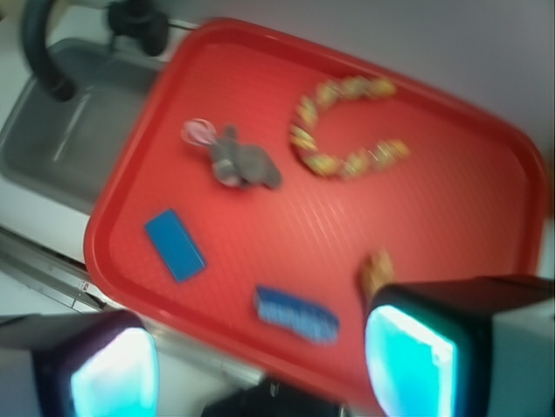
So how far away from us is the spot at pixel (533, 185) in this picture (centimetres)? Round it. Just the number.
27
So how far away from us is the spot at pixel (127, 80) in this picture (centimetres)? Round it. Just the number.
29
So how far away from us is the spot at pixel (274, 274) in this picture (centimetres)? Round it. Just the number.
26
